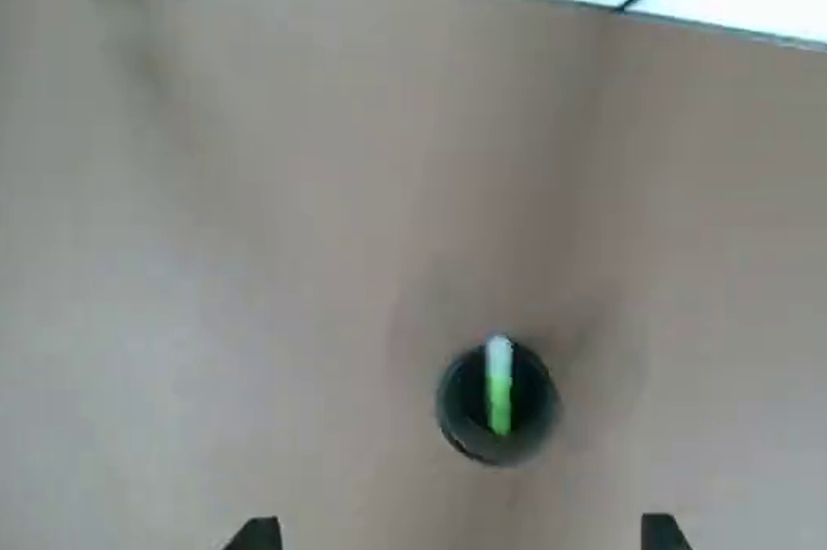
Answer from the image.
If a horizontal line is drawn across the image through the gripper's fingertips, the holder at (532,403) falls above it.
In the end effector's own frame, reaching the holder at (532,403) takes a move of 3.3 centimetres to the right, 6.4 centimetres down and 33.1 centimetres forward.
